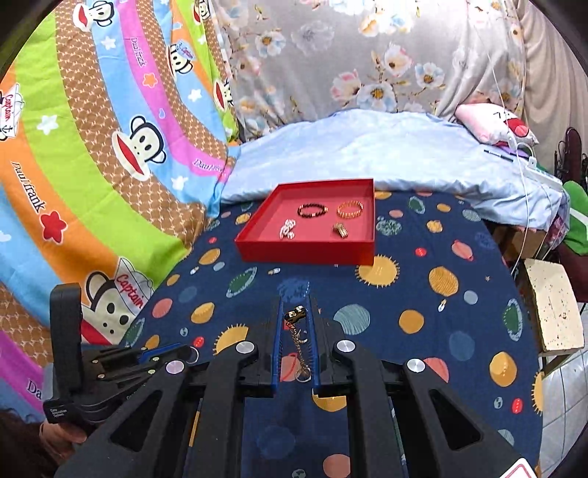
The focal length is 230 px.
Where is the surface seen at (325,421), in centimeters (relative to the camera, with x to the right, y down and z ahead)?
(3.2, 18.4, 18.8)

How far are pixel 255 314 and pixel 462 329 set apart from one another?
294 millimetres

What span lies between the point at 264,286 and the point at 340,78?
3.777ft

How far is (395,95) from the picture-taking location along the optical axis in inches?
36.90

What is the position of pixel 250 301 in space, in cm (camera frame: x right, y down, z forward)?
(-7.1, 8.5, 34.8)

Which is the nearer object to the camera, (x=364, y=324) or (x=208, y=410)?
(x=208, y=410)

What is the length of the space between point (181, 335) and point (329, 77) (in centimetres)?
127.1

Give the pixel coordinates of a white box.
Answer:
[553, 313]

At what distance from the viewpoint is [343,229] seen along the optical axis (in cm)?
42.2

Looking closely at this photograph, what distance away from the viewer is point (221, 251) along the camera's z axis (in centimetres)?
47.5

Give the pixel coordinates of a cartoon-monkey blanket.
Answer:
(92, 165)

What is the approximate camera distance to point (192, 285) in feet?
1.33

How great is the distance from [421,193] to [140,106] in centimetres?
86.9

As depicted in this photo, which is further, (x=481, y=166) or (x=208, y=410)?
(x=481, y=166)

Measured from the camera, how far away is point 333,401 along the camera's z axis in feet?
0.68

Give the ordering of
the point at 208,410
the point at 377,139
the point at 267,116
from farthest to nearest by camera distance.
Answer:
the point at 267,116 > the point at 377,139 > the point at 208,410

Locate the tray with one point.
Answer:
[304, 250]

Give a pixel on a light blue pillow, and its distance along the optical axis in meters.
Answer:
(386, 146), 0.709 meters

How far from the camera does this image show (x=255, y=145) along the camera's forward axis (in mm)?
1022

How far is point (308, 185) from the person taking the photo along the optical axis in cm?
54.6

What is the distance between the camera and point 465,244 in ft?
1.09
